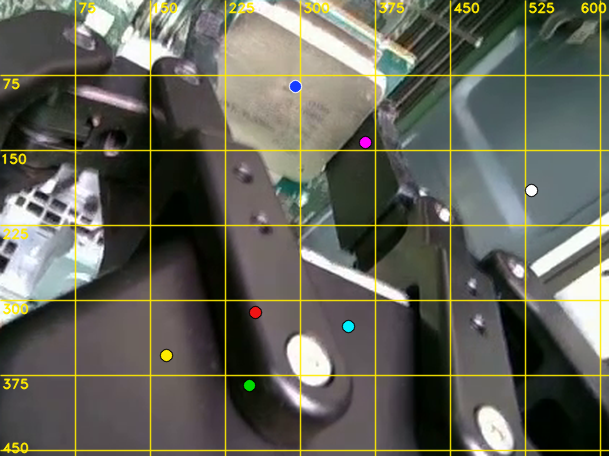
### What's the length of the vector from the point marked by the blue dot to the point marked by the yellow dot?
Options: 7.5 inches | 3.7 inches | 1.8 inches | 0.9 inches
3.7 inches

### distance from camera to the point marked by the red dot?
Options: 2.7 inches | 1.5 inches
2.7 inches

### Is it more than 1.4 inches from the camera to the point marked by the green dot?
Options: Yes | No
Yes

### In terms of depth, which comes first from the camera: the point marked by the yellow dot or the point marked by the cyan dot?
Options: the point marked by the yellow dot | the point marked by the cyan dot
the point marked by the yellow dot

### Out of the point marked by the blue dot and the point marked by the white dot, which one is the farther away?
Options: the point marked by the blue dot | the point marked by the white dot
the point marked by the white dot

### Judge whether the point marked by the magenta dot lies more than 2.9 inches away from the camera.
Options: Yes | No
Yes

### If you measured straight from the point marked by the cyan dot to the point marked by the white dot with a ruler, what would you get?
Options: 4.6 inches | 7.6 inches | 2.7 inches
7.6 inches

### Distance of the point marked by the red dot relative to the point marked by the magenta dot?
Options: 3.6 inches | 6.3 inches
3.6 inches

